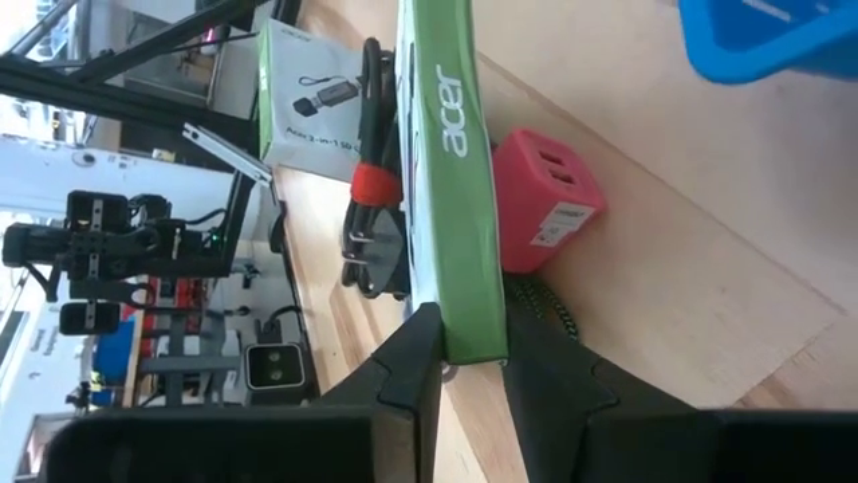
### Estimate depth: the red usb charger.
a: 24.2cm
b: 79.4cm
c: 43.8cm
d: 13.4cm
d

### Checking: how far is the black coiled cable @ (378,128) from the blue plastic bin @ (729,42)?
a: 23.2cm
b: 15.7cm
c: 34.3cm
b

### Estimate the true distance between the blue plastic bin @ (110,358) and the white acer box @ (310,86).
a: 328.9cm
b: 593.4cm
a

